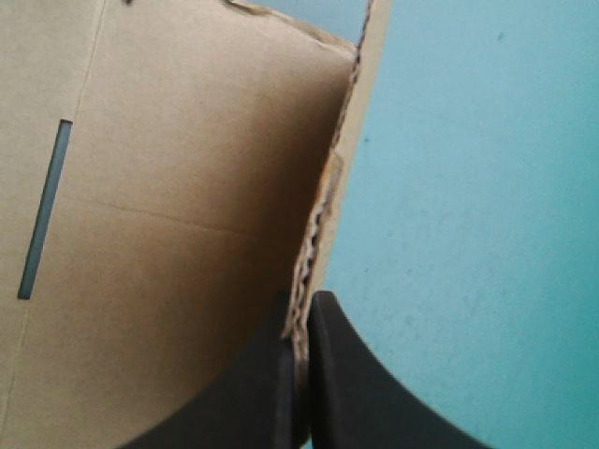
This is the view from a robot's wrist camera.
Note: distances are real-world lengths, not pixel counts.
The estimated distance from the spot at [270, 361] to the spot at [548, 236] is 7.8 inches.
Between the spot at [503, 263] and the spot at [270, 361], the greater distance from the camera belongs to the spot at [503, 263].
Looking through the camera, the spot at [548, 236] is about 9.2 inches away.
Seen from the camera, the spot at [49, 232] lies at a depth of 5.9 inches.
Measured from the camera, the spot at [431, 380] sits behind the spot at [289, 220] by 1.3 inches.
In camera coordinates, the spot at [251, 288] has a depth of 6.9 inches.
